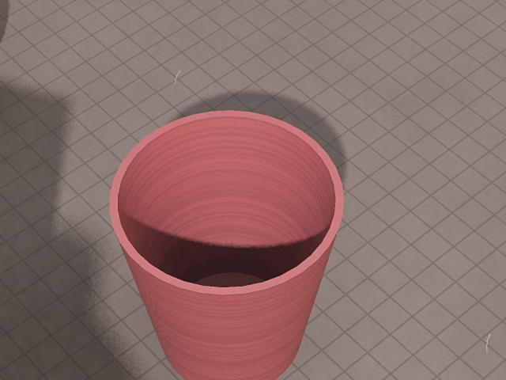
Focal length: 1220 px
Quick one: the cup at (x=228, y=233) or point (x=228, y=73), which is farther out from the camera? Point (x=228, y=73).
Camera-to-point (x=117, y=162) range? Roughly 57.2cm.
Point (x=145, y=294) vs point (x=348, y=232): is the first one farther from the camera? No.
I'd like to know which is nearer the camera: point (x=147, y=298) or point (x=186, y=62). Point (x=147, y=298).
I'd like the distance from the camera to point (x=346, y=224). Roughly 54.9cm.
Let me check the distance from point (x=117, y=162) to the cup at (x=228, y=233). Roughly 8.6cm.
